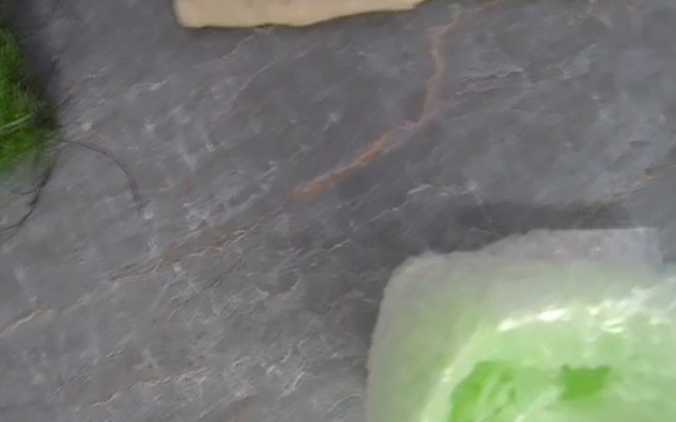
Input: How far from the camera would you say the spot at pixel 77,406 is?
Output: Around 0.291 meters.
Input: Can you tell me whether the spot at pixel 328,32 or the spot at pixel 569,271 is closer to the camera?
Output: The nearer one is the spot at pixel 569,271.
Input: camera to the spot at pixel 47,100 distance pls
Output: About 0.317 meters from the camera.
Input: So how far is the spot at pixel 328,32 from the spot at pixel 440,88?
Output: About 0.066 meters, straight-line.
Input: What's the distance between the spot at pixel 77,406 and the spot at pixel 237,94?
Output: Approximately 0.183 meters.
Input: dist the spot at pixel 569,271 to the spot at pixel 47,100?
Output: About 0.288 meters.
Input: Is the spot at pixel 440,88 in excess of 0.67 meters from the lens? Return a boolean.
Output: False
